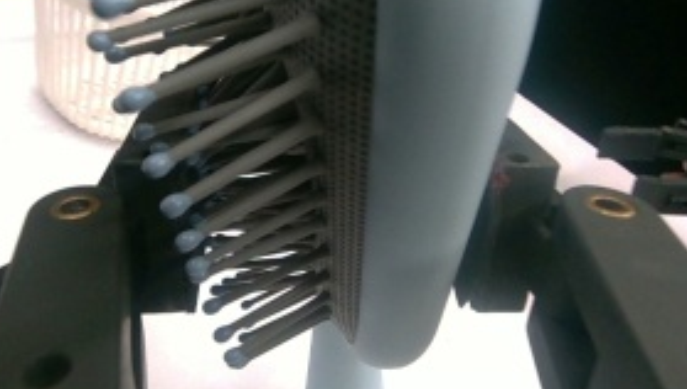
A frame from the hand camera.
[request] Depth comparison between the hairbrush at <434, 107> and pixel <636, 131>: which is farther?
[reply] Pixel <636, 131>.
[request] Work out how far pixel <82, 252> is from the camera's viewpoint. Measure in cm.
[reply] Around 6.6cm.
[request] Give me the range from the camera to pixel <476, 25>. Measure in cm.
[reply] Around 5.4cm.
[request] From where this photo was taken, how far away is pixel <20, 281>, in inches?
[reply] Around 2.4in.
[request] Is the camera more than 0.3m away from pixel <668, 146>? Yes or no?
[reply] Yes.
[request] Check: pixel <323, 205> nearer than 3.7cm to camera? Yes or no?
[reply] No.
